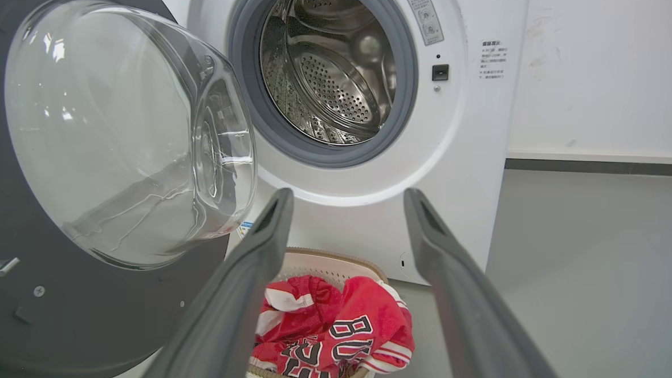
Which one is farther, camera-wise: the surface at (413, 55) or the surface at (418, 337)? Use a full sentence.

Between the surface at (413, 55) and the surface at (418, 337), the more distant from the lens is the surface at (418, 337).

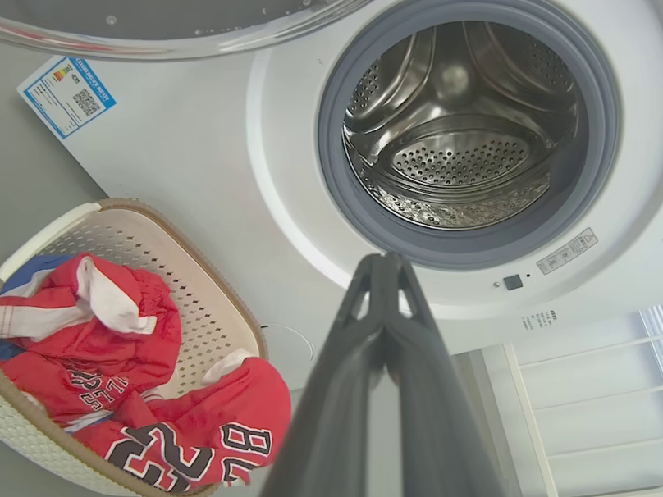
Which one is farther, camera-wise: the surface at (566, 371) or the surface at (357, 184)? Use a full sentence.

Between the surface at (566, 371) and the surface at (357, 184), the more distant from the lens is the surface at (566, 371).

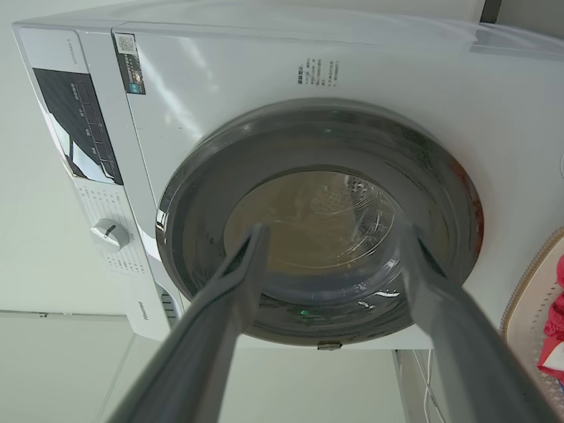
Which one is farther, camera-wise: the surface at (296, 70) or the surface at (486, 223)? Use a full sentence.

Between the surface at (296, 70) and the surface at (486, 223), the more distant from the lens is the surface at (486, 223).

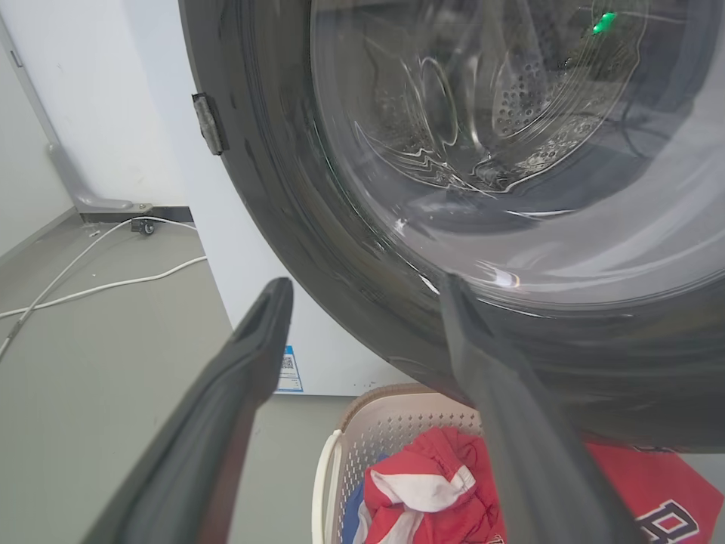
Which one is farther, camera-wise: the surface at (664, 458) or the surface at (35, 474)? Use a full sentence.

Between the surface at (664, 458) and the surface at (35, 474), the more distant from the lens is the surface at (35, 474).

